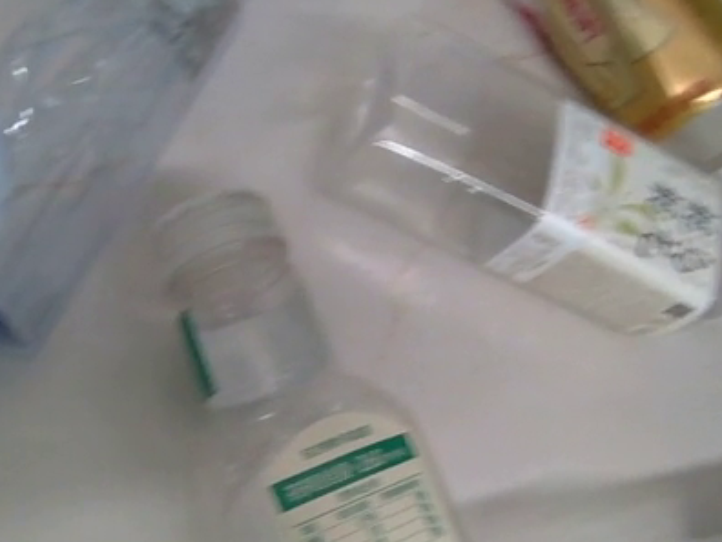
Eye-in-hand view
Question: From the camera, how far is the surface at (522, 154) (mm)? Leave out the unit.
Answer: 266

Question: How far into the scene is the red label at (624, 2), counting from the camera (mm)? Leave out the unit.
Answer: 321

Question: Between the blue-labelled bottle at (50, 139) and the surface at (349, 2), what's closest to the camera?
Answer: blue-labelled bottle at (50, 139)

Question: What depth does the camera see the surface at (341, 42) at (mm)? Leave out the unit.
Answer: 319

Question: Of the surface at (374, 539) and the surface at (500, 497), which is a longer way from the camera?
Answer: surface at (500, 497)

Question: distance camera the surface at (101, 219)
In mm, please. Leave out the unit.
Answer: 209

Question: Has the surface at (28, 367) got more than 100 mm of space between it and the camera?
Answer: Yep.

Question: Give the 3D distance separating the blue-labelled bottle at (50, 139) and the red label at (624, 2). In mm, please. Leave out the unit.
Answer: 247

